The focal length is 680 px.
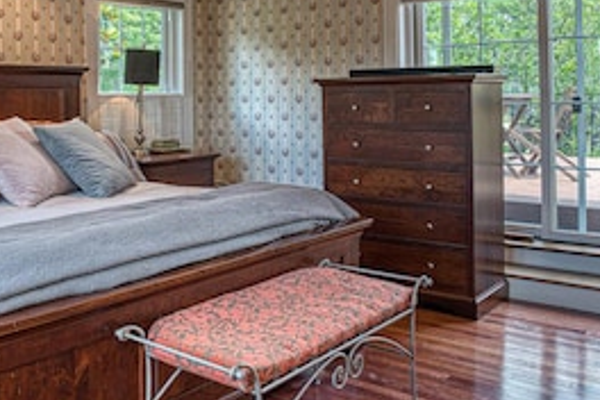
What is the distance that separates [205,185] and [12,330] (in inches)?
128

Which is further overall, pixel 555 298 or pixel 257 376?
pixel 555 298

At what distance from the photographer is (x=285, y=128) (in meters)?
5.22

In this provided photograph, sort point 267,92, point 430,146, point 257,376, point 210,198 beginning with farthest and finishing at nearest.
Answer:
point 267,92, point 430,146, point 210,198, point 257,376

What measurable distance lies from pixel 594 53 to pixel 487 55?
0.63 m

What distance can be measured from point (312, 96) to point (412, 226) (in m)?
1.40

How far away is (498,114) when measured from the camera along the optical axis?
4.26 m

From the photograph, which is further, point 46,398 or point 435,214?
point 435,214

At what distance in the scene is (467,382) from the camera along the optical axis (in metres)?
3.14

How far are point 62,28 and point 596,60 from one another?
133 inches

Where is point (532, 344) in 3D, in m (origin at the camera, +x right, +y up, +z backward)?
(1.10, -0.66, -3.64)

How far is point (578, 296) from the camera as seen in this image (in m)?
4.16

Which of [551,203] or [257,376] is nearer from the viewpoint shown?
[257,376]

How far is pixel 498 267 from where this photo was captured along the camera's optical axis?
14.2 feet

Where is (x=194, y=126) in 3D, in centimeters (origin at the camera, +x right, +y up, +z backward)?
(-87, 61, -550)

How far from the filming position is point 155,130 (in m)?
5.17

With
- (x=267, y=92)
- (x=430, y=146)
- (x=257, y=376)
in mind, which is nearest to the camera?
(x=257, y=376)

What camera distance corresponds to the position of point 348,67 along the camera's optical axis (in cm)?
488

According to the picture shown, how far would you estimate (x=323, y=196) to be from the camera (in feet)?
11.0

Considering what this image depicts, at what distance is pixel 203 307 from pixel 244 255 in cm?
33

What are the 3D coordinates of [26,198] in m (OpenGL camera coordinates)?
(-1.25, 0.01, -3.02)

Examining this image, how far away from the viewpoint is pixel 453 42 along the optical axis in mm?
4688

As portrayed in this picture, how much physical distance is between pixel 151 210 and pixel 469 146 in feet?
6.27
